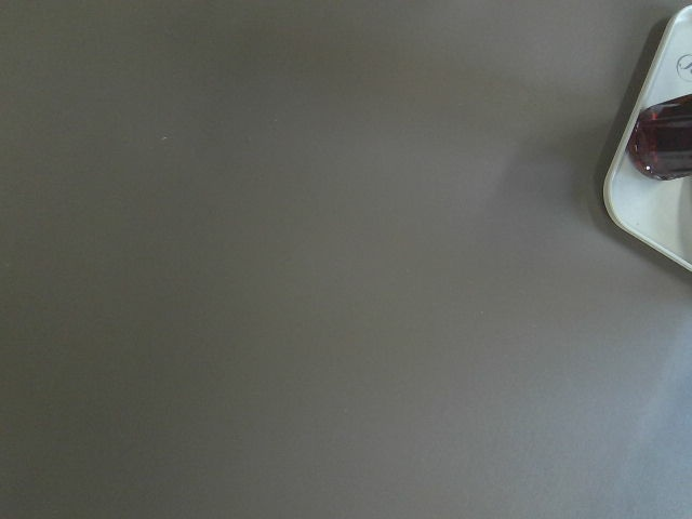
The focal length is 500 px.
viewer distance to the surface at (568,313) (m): 0.413
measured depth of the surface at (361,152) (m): 0.368
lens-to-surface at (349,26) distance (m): 0.367
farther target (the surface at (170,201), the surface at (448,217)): surface at (448,217)
